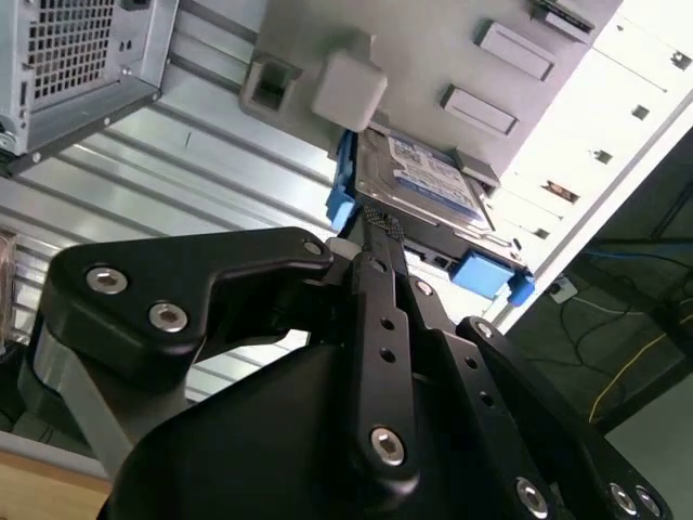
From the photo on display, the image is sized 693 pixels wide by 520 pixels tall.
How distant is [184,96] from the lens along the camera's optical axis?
13.26 inches

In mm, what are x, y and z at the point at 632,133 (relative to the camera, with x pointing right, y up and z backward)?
(229, 98, -338)

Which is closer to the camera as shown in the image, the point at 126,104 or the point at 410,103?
the point at 126,104

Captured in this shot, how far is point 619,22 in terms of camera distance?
0.977 feet

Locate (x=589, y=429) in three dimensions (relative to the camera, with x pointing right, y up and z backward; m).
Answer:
(0.057, -0.040, -0.099)

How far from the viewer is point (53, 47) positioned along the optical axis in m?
0.206

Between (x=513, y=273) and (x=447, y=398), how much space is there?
0.149 metres

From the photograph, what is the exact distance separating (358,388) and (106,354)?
4.2 cm

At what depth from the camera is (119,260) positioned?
0.080 metres

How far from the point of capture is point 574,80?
32.0cm

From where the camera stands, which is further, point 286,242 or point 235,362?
point 235,362

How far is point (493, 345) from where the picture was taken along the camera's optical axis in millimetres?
115

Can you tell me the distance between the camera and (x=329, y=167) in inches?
14.28

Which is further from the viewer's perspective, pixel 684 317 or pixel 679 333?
pixel 684 317

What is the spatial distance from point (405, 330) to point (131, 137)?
34.1 cm

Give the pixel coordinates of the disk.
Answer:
[427,179]

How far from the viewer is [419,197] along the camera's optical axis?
0.771 ft

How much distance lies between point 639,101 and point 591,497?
344 millimetres
